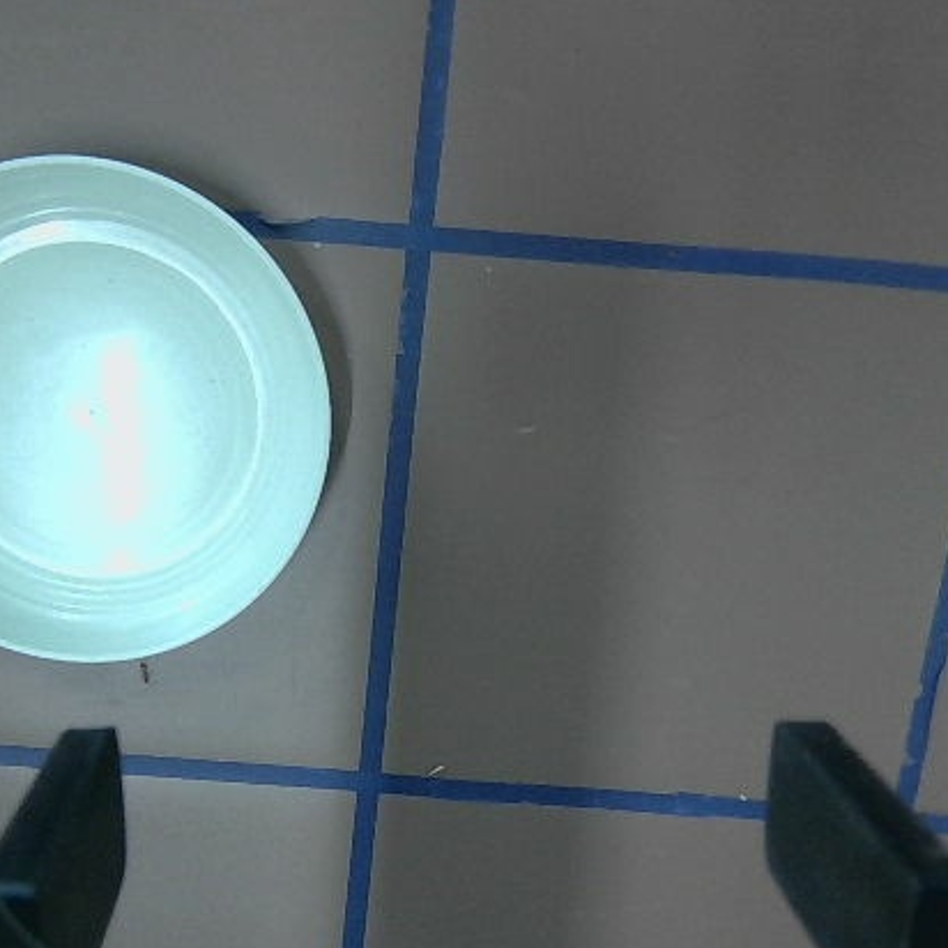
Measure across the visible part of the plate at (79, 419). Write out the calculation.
Physical size ≈ 19.9 cm
Opposite edges: (34, 655), (116, 162)
Size in pixels = √((116 − 34)² + (655 − 162)²) = 500 px
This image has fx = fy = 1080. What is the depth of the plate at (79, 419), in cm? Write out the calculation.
Depth = focal length × physical size / size in pixels = 1080 × 19.9 / 500 = 43.0 cm
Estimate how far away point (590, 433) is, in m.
0.444
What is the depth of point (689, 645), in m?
0.464
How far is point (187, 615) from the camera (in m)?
0.443
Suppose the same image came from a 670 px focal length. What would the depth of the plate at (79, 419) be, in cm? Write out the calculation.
Depth = focal length × physical size / size in pixels = 670 × 19.9 / 500 = 26.7 cm
